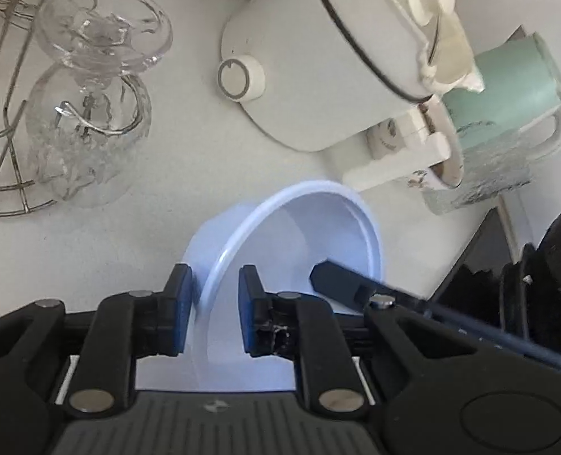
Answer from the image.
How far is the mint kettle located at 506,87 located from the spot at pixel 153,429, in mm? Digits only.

672

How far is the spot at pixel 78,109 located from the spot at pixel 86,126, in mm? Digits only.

9

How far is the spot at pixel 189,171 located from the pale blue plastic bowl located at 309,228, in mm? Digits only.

142

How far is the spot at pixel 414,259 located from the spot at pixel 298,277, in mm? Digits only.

344

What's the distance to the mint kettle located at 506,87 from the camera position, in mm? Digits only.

563

